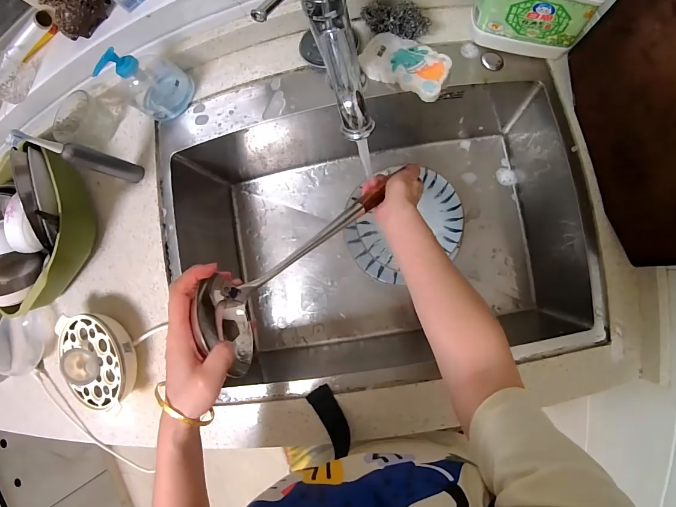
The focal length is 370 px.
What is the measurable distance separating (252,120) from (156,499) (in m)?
0.490

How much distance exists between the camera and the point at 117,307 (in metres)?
0.517

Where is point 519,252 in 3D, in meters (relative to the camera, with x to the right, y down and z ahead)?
(0.331, -0.009, 0.625)

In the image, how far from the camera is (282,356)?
2.263 ft

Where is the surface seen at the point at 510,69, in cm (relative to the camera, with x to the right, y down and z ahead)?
(24.3, -27.2, 44.9)

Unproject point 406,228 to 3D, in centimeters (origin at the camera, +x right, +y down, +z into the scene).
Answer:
(7.6, -2.8, 40.6)

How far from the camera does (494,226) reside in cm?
64.6

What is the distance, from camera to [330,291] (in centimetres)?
67.9

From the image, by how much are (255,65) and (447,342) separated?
1.522ft

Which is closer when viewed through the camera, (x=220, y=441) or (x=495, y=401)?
(x=495, y=401)

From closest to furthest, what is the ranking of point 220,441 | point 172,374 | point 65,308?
point 172,374 → point 220,441 → point 65,308

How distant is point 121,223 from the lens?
0.520m

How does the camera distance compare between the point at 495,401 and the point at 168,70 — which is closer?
the point at 495,401

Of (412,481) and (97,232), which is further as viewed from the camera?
(97,232)

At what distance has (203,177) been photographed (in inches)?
23.44

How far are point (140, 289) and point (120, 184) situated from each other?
0.582ft

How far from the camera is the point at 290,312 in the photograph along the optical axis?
2.249ft

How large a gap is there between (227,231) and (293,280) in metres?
0.157

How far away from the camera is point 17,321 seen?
21.81 inches

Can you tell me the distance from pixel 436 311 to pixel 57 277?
1.758ft

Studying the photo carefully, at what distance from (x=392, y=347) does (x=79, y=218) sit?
56.6 centimetres

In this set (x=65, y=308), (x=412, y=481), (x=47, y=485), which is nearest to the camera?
(x=412, y=481)

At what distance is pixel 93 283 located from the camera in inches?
20.94
